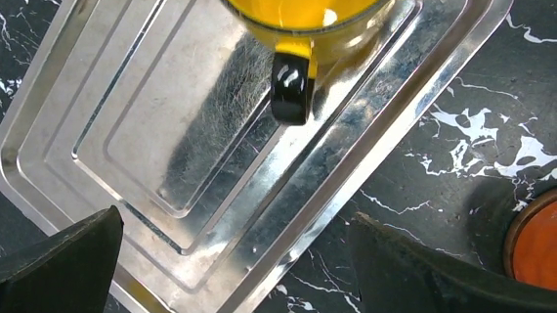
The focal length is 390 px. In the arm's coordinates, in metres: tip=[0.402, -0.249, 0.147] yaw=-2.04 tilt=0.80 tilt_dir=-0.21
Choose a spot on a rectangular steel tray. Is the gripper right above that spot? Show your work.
Rectangular steel tray: at (139, 112)
Where the gripper would land: (281, 180)
Offset right in the picture ~ -0.112 m
Offset up in the picture ~ 0.048 m
Picture right, in the arm's axes = (cos(yaw), sin(yaw)) = (cos(-2.04), sin(-2.04)) = (-0.452, -0.892)
Picture up, in the arm's axes = (-sin(yaw), cos(yaw)) = (0.892, -0.452)
Move = offset right * picture right + offset up * picture up = -0.112 * (-0.452, -0.892) + 0.048 * (0.892, -0.452) = (0.093, 0.078) m
Goal = tip + move = (0.402, -0.249) + (0.093, 0.078) = (0.495, -0.171) m
Distance to move = sqrt(0.093**2 + 0.078**2) = 0.121 m
Lined up (within 0.02 m)? 0.121 >= 0.02, so no
